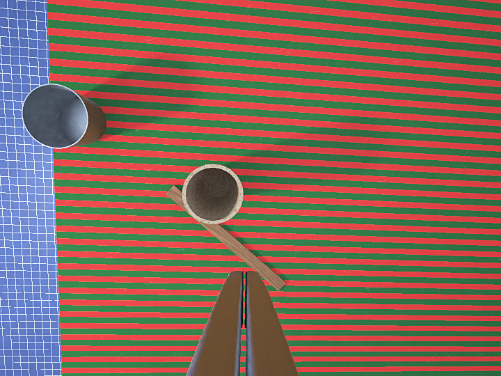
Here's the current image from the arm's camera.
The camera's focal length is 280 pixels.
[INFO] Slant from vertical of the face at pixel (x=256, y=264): 89°
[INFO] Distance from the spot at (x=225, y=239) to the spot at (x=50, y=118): 27.0 centimetres
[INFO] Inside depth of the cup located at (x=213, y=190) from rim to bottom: 8.1 centimetres
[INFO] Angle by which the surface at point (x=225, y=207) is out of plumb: 8°
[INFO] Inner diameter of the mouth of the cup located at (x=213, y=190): 5.9 centimetres
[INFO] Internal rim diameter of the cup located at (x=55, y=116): 6.8 centimetres
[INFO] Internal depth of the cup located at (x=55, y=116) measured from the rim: 5.6 centimetres
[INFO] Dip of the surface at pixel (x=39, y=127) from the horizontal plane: 85°
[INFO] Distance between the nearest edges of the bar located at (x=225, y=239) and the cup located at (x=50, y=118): 11.1 centimetres
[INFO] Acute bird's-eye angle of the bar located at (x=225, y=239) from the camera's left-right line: 43°
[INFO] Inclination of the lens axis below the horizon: 81°
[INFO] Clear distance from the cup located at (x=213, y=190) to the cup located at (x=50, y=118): 12.4 centimetres
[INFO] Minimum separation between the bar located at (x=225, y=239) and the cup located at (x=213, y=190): 1.8 centimetres
